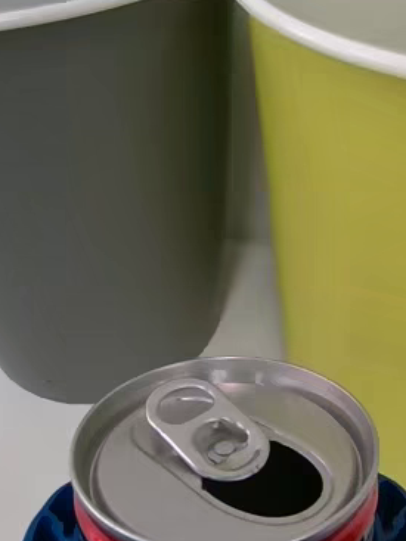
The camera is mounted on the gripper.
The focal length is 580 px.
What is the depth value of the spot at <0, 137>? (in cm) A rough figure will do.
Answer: I'd say 21 centimeters.
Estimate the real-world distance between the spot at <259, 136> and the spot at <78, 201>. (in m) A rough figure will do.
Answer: Roughly 0.18 meters.
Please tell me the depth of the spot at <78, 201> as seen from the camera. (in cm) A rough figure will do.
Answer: 24 centimeters.
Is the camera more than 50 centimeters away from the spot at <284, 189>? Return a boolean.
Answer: False
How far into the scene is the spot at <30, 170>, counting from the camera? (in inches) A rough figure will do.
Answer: Somewhere near 9 inches.
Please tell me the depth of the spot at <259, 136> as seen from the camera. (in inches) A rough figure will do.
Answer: Somewhere near 15 inches.
